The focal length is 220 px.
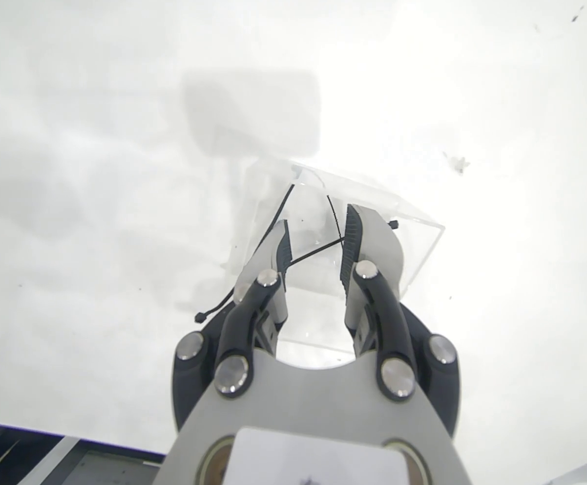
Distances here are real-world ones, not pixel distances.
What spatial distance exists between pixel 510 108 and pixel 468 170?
0.122ft

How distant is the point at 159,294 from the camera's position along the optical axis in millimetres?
174

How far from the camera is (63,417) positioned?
0.829ft

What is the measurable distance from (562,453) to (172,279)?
558 mm

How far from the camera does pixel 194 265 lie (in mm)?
162

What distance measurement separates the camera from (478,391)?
228mm

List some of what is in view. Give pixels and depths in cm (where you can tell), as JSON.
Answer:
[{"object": "thin black zip tie", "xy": [312, 253]}, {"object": "clear box", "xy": [415, 242]}, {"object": "white tabletop", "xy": [108, 175], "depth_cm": 13.3}]

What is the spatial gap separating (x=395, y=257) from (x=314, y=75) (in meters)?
0.098

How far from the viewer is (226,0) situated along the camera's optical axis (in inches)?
3.58

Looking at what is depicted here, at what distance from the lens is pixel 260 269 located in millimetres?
92

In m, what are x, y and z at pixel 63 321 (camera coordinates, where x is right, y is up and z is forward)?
(-0.167, -0.056, 0.187)

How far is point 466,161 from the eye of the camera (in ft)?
0.384

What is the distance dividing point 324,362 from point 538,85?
0.814 ft

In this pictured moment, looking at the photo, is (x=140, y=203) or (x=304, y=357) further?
(x=304, y=357)

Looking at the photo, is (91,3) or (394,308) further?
(91,3)

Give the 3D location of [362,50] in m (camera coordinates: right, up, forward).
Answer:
(0.034, 0.096, 0.095)

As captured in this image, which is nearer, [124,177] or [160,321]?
[124,177]

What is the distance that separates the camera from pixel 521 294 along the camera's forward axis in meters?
0.164
